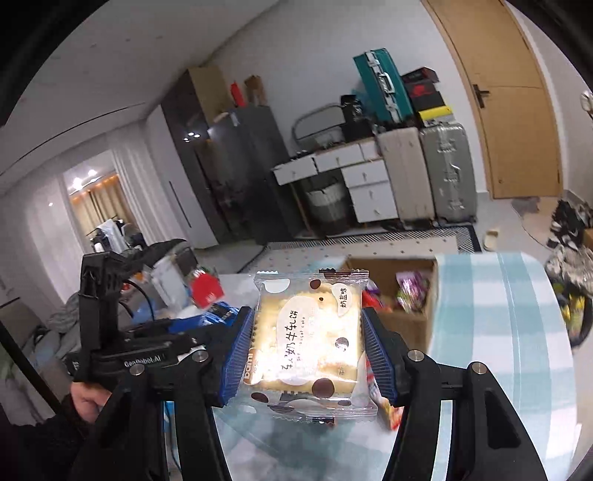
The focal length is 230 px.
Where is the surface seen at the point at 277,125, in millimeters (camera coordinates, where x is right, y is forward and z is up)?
(-354, 2335, 1531)

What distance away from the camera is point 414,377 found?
6.4 centimetres

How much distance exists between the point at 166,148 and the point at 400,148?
334.4 centimetres

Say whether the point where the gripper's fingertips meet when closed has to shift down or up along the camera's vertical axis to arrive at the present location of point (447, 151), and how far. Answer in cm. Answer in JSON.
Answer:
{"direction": "up", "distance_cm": 82.2}

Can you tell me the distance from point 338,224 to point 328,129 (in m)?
1.004

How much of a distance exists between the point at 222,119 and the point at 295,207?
135.2 cm

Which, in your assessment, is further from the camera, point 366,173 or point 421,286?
point 366,173

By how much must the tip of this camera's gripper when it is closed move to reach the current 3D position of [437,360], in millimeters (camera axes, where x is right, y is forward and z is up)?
(228, 194, -147)

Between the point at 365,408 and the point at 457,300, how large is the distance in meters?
0.449

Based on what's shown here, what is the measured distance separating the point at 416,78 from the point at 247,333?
84.12 inches

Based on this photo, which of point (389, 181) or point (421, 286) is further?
point (389, 181)

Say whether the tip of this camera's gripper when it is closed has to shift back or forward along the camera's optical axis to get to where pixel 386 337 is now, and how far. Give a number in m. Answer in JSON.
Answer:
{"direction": "back", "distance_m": 0.041}

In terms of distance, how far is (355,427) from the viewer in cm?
27.3

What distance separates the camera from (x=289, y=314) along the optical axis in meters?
0.115

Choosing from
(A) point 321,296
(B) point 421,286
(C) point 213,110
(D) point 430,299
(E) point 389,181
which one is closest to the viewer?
(A) point 321,296

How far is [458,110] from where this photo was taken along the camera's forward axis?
1.429 m

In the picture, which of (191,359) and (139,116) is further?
(139,116)

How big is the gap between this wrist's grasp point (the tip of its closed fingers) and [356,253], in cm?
176.6

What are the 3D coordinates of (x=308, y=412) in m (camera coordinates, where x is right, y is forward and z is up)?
(0.000, 0.091, -0.076)

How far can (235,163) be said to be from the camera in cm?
235.1

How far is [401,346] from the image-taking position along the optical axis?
0.080m

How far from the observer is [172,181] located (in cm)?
311.7

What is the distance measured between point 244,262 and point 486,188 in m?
2.771

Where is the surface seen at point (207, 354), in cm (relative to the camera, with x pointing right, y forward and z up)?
(-3.7, 7.4, -3.7)

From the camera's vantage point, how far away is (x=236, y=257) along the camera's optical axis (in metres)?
2.799

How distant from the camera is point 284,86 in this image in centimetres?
204.3

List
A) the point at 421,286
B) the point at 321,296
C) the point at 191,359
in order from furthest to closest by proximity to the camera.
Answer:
1. the point at 421,286
2. the point at 321,296
3. the point at 191,359
